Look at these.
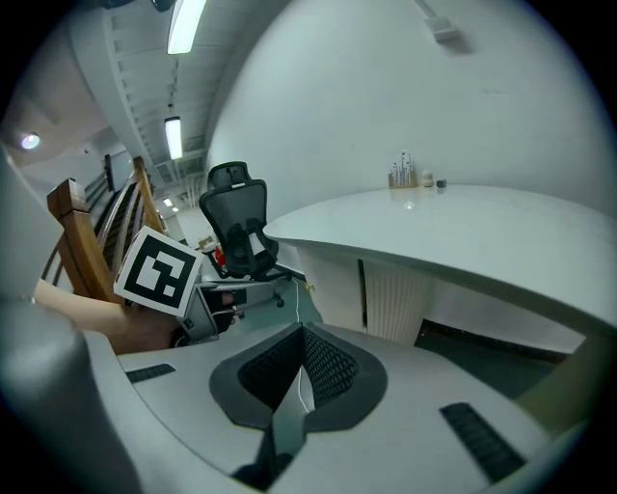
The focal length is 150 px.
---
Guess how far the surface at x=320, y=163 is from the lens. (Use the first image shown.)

Roughly 0.734 m.

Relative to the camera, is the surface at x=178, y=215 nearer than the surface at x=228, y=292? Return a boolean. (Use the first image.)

false

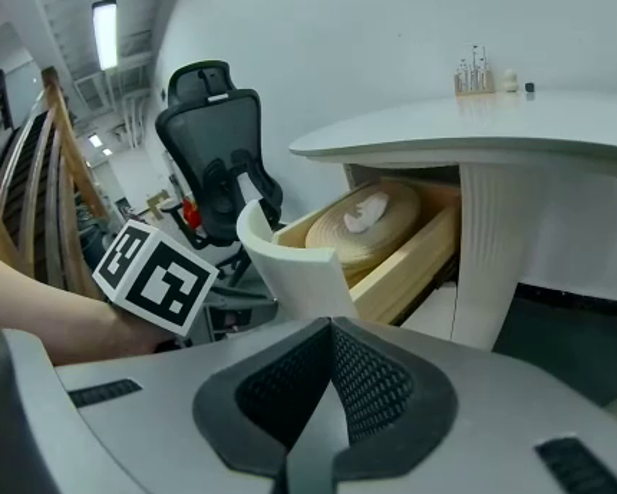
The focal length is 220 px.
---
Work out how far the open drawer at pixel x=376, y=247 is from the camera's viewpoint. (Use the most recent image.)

Approximately 0.288 m.

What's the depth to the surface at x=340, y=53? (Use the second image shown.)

The depth is 0.588 m.

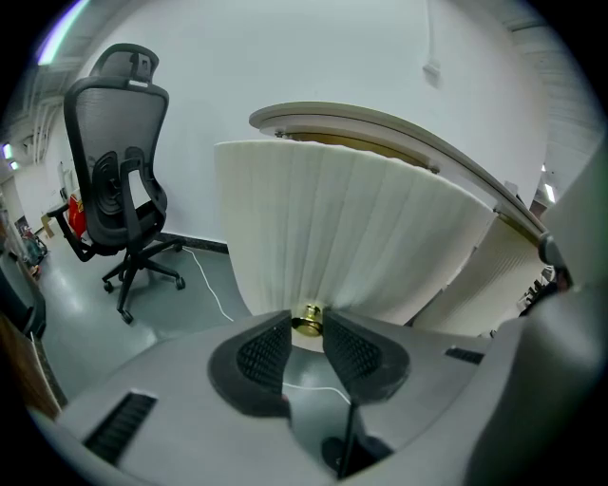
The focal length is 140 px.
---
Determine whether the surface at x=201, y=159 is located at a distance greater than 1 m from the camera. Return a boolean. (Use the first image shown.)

true

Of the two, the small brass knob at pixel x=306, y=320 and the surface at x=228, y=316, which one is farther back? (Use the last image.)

The surface at x=228, y=316 is further.

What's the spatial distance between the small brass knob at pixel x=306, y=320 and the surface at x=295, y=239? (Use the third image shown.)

Best guess: 0.061 m.

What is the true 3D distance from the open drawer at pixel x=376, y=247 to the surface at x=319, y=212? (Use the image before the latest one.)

Approximately 0.145 m.

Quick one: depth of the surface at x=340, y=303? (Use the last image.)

0.098 m or so.

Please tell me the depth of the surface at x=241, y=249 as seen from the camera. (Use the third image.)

Around 0.104 m.

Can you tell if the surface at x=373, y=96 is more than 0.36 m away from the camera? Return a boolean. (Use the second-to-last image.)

true

